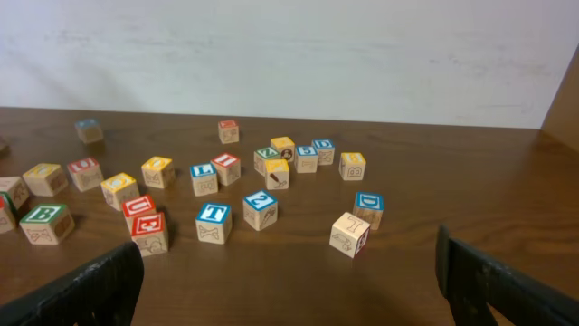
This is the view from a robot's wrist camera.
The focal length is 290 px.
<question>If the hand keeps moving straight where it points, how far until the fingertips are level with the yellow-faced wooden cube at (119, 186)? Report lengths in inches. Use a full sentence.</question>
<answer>The forward offset of the yellow-faced wooden cube at (119, 186) from the gripper's fingertips along the tool axis is 9.0 inches.</answer>
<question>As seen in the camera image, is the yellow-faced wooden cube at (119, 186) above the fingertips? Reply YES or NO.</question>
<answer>YES.</answer>
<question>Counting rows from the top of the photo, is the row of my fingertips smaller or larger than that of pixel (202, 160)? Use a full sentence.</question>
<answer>The row number is larger for the fingertips.</answer>
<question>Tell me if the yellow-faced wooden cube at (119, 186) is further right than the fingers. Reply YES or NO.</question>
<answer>NO</answer>
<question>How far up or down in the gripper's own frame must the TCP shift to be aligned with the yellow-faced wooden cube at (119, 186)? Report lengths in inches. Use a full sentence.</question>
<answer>The up/down move of the end effector in its own frame that lines it up with the yellow-faced wooden cube at (119, 186) is 3.9 inches down.</answer>
